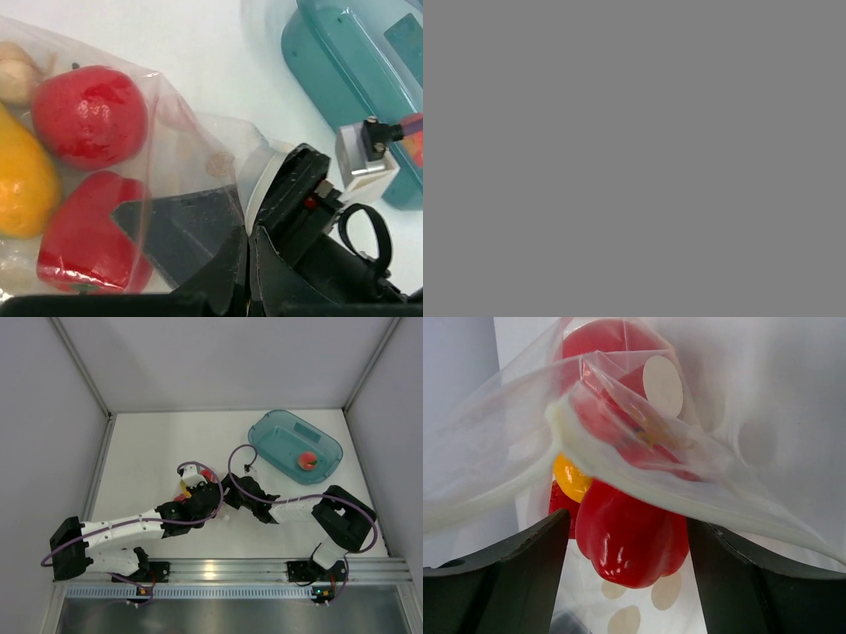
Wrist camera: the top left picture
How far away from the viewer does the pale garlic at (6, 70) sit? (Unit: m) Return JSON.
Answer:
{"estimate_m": 0.224}
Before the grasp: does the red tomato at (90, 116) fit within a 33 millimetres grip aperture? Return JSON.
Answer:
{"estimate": false}
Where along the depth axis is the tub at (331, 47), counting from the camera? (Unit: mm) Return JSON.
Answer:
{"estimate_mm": 362}
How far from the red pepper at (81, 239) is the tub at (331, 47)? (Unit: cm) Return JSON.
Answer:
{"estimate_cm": 30.0}
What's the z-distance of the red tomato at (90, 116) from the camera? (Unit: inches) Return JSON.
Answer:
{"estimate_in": 8.7}
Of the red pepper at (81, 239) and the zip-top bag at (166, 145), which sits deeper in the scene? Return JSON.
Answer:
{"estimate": "zip-top bag"}
